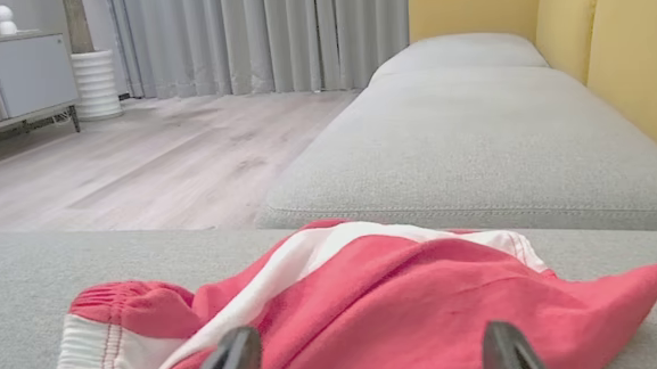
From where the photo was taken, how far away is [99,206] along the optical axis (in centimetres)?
190.8

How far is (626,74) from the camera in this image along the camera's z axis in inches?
45.28

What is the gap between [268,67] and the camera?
4.075 metres

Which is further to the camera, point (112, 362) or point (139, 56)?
point (139, 56)

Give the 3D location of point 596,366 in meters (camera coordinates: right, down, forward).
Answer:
(0.124, 0.083, 0.242)

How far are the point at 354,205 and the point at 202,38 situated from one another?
3697mm

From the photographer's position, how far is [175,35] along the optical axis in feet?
13.628

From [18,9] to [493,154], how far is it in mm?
3364

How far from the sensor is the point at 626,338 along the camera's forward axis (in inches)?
10.13

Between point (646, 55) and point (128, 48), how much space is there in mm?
3823

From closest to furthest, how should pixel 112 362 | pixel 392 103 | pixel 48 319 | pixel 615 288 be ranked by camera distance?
pixel 112 362 → pixel 615 288 → pixel 48 319 → pixel 392 103

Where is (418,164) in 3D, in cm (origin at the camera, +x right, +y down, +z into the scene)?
(11.4, -2.4, 72.4)

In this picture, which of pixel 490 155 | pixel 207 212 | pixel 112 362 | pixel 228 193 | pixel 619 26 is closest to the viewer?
pixel 112 362

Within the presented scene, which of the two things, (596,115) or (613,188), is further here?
(596,115)

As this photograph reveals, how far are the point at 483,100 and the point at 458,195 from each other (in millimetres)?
432

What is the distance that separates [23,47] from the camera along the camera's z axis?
285.1 cm

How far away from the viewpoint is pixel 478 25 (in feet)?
9.568

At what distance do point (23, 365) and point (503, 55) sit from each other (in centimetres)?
184.2

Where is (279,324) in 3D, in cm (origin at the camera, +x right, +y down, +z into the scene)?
(-2.1, 5.8, 23.2)

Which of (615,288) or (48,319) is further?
(48,319)

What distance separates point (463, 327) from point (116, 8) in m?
4.395

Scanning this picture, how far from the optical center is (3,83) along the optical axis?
2.727 metres

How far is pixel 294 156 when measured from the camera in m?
2.341
